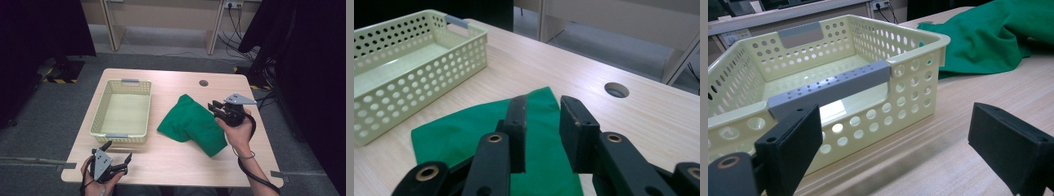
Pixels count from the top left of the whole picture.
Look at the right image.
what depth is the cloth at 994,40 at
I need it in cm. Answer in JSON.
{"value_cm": 25.6}
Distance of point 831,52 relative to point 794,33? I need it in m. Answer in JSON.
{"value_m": 0.076}
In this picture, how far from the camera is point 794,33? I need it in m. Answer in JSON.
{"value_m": 0.335}
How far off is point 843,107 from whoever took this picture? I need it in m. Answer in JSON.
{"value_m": 0.230}
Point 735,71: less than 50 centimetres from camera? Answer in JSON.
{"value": true}
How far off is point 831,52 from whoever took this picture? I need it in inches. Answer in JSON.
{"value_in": 14.8}
